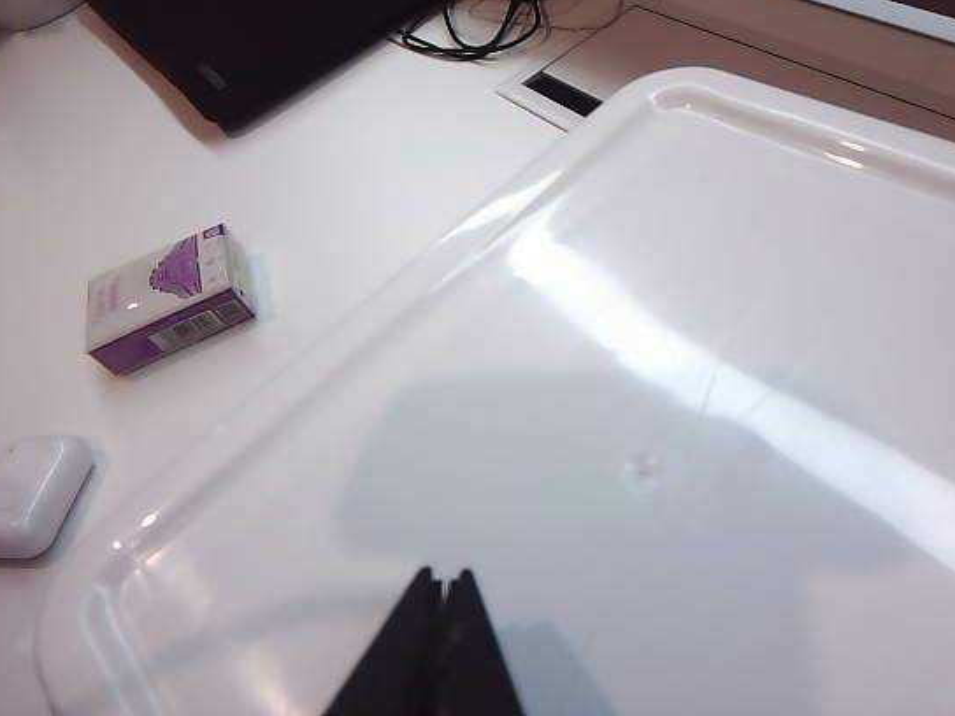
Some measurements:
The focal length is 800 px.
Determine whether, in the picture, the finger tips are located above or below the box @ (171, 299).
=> Below.
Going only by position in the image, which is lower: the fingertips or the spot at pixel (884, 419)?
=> The fingertips.
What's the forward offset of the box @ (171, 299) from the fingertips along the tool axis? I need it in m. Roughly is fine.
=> 0.27m.
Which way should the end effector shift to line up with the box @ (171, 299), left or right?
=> Left.
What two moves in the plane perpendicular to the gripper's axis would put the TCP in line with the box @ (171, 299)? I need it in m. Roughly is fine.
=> Left 0.17m, down 0.13m.
